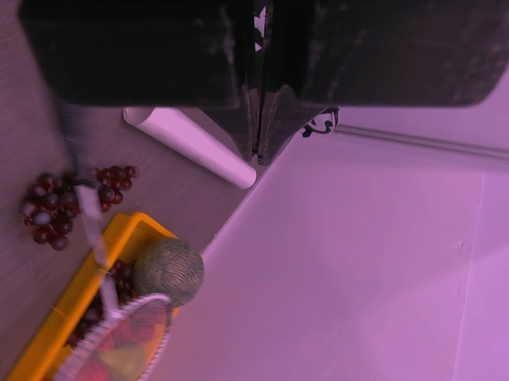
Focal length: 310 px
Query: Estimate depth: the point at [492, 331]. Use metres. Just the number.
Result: 0.587
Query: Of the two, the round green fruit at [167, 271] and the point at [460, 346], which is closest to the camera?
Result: round green fruit at [167, 271]
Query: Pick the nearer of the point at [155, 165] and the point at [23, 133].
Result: point at [23, 133]
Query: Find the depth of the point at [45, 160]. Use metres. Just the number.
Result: 0.414
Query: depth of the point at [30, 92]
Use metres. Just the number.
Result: 0.380
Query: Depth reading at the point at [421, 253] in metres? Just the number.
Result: 0.731
